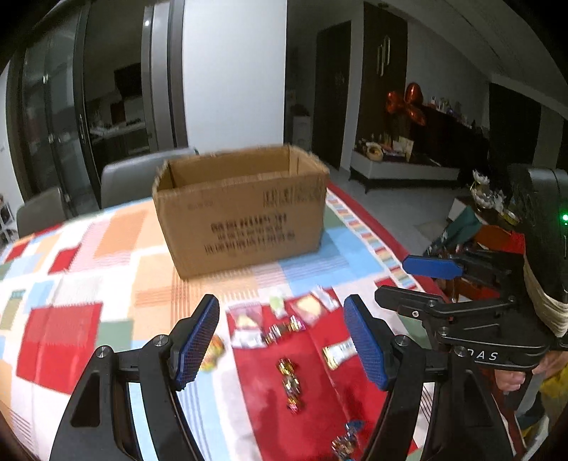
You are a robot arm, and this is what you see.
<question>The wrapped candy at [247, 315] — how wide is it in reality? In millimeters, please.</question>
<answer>40 mm</answer>
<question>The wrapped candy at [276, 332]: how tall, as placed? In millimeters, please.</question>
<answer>17 mm</answer>
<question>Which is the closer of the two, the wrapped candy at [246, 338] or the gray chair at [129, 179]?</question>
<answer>The wrapped candy</answer>
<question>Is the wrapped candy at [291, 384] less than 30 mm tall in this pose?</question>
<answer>Yes</answer>
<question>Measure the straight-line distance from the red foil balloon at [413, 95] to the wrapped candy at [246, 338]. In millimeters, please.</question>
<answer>2932 mm</answer>
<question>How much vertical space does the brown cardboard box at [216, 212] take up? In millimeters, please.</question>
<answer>149 mm</answer>
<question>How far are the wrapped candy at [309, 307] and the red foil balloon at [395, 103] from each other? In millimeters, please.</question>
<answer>2591 mm</answer>
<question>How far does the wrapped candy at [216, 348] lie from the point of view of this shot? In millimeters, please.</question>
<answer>220 mm</answer>
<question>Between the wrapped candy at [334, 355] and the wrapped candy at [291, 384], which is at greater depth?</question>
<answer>The wrapped candy at [334, 355]</answer>
